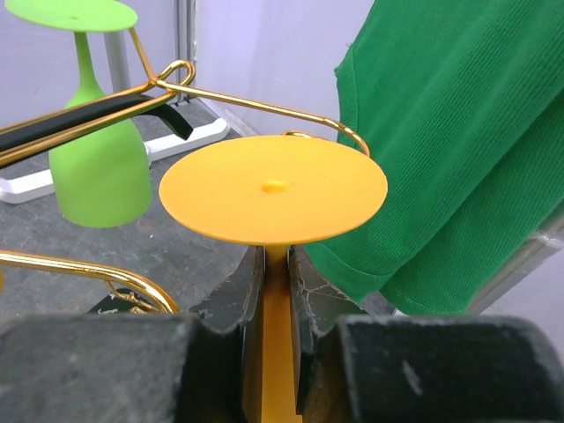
Question: So how far away from us is the stem seen at (275, 335) in this picture? Answer in a sentence.
Answer: The camera is 4.5 inches from the stem seen at (275, 335).

Question: Am I right that the spot at (65, 147) is closer to the camera than the spot at (236, 321), or not? (Y/N)
Answer: N.

Question: Camera distance of the spot at (76, 191)? Tell me briefly.
Answer: About 10.7 inches from the camera.

Question: farther from camera: the spot at (252, 346) or the spot at (512, 307)? Answer in a sentence.
Answer: The spot at (512, 307) is farther.

Question: Which of the spot at (248, 295) and the spot at (10, 219) is the camera farther from? Answer in a sentence.
Answer: The spot at (10, 219) sits farther back.

Question: What is the distance between the stem seen at (275, 335) and the spot at (76, 191), measured point to point? Tell me briefly.
Answer: Around 9.2 inches, point to point.

